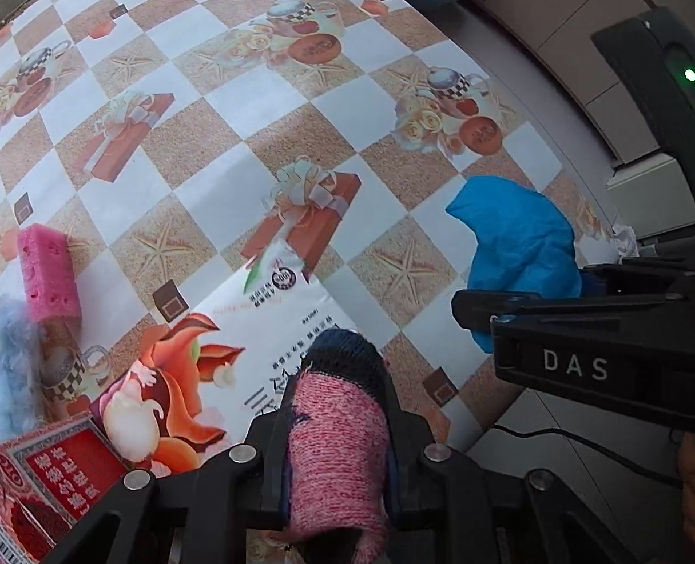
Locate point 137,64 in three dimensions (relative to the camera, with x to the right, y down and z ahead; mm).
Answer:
(-193, -208, 239)

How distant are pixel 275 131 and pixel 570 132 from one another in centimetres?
129.5

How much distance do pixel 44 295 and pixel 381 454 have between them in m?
0.224

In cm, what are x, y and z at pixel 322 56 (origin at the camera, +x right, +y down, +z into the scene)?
(-2.1, -20.8, 27.6)

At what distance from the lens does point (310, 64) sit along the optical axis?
0.272m

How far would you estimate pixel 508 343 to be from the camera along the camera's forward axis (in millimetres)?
93

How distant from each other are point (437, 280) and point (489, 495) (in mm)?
211

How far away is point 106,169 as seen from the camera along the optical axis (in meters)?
0.223

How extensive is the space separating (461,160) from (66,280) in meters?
0.334

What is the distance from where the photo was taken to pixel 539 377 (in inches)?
3.31

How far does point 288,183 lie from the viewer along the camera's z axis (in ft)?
0.823

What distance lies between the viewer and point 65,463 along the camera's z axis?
4.06 inches

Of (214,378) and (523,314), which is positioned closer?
(523,314)

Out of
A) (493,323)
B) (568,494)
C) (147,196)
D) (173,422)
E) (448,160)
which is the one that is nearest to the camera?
(568,494)

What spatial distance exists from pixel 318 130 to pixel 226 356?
0.189 m

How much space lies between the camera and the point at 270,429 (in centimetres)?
8.6

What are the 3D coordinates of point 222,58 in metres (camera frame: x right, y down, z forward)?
(-0.110, -0.203, 0.256)

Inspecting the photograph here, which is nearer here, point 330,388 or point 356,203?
point 330,388

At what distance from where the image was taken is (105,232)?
218 millimetres

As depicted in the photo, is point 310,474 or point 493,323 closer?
point 310,474

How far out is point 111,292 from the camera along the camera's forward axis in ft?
0.698

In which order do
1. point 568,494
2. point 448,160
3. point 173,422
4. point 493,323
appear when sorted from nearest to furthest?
point 568,494, point 493,323, point 173,422, point 448,160

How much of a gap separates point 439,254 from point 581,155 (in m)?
1.224
